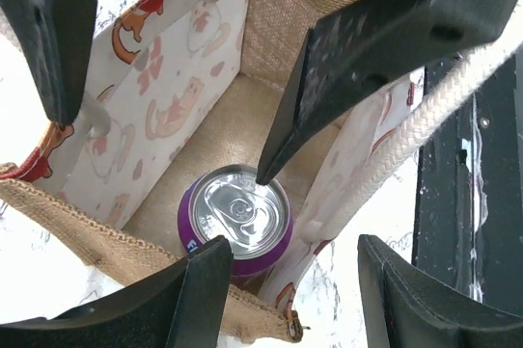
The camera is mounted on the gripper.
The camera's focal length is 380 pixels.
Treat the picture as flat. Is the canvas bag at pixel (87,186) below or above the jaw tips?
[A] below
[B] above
B

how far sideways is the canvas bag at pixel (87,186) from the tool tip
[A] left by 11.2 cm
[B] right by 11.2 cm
A

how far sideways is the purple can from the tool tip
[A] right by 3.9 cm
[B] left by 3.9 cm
B

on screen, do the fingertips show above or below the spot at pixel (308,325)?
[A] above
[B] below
A

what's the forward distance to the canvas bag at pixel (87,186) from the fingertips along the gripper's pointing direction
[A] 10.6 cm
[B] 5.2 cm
B

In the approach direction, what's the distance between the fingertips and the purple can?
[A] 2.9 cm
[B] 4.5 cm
B

